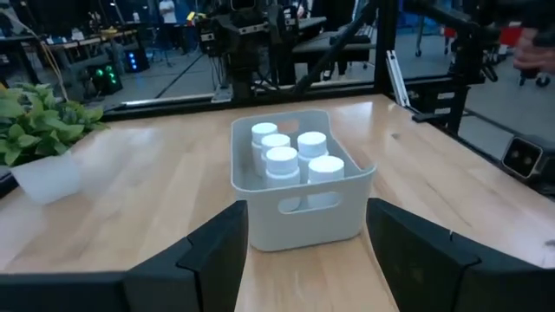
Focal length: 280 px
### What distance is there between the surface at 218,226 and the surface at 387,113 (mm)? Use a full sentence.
The surface at 218,226 and the surface at 387,113 are 585 millimetres apart.

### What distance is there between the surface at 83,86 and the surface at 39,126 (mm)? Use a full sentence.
The surface at 83,86 and the surface at 39,126 are 4328 millimetres apart.

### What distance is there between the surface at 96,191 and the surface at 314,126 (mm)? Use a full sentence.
The surface at 96,191 and the surface at 314,126 are 339 millimetres apart.

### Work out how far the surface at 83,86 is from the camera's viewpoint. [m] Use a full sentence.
The distance from the camera to the surface at 83,86 is 3.822 metres.

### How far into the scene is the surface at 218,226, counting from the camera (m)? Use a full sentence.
The estimated depth of the surface at 218,226 from the camera is 0.080 metres.

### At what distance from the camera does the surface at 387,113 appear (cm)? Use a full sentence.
From the lens, the surface at 387,113 is about 59.8 centimetres away.

